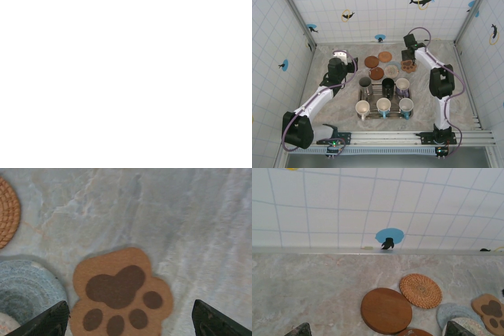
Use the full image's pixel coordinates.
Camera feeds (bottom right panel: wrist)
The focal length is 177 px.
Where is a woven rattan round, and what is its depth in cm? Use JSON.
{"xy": [421, 291], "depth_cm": 43.5}
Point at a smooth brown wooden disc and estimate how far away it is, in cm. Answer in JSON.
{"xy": [386, 310], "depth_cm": 37.0}
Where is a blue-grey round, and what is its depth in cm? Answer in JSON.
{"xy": [455, 311], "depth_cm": 40.7}
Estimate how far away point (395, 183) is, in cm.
42.8
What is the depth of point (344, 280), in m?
0.424
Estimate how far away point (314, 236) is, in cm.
49.0
